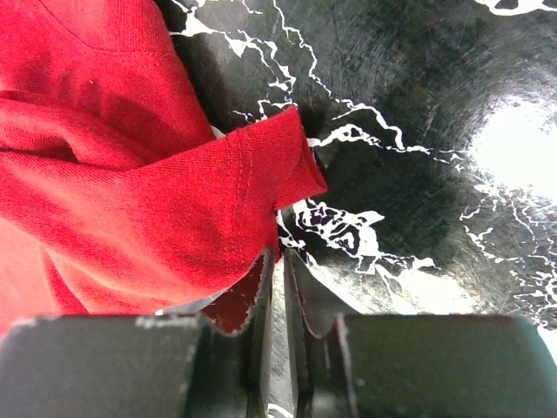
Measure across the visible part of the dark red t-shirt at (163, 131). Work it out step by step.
True size ≈ 12.2 cm
Edges: (163, 19), (163, 308)
Size in the image = 308 − 19 = 289 px
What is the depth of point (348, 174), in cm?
12.8
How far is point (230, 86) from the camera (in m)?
0.13
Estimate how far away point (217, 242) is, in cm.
12.9
